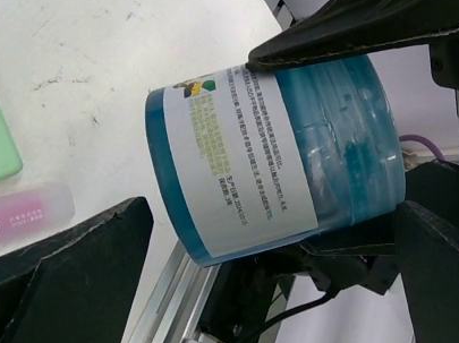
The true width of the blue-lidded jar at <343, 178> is 0.070 meters.
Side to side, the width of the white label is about 0.035 meters.
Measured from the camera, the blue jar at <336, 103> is 0.130 meters away.
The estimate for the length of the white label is 0.055 meters.
